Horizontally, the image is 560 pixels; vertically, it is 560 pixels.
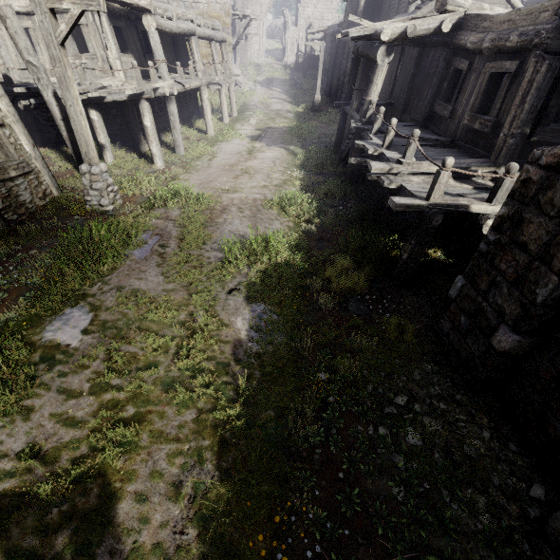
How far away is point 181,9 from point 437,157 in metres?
15.4

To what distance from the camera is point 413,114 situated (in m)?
12.0

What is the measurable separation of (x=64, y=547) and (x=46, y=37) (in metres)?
9.55

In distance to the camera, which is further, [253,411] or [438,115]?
[438,115]

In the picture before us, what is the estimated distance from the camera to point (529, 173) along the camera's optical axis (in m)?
3.74

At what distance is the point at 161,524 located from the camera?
2993 mm

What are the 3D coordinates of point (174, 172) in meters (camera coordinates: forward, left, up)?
(12.44, 4.30, 4.36)

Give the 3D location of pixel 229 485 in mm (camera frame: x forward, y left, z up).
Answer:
(3287, 560, -2260)

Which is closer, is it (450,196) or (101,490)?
(101,490)

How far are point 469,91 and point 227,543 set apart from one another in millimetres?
11431

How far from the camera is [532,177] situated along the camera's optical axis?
12.1ft

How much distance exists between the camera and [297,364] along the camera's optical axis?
16.0 feet

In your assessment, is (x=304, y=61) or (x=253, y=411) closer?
(x=253, y=411)

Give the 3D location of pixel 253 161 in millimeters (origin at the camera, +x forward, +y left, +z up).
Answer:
(13603, 1165, 5229)

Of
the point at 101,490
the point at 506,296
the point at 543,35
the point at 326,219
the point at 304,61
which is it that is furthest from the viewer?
the point at 304,61

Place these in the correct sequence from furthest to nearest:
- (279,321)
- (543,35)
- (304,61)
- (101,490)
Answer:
(304,61)
(543,35)
(279,321)
(101,490)

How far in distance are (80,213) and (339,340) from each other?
817cm

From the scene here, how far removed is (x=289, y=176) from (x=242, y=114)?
15.0 meters

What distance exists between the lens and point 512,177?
5403mm

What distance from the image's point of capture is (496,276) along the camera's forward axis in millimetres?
4135

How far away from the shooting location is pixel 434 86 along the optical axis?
34.5 feet

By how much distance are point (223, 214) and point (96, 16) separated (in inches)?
411

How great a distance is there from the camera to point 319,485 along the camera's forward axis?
3494 millimetres
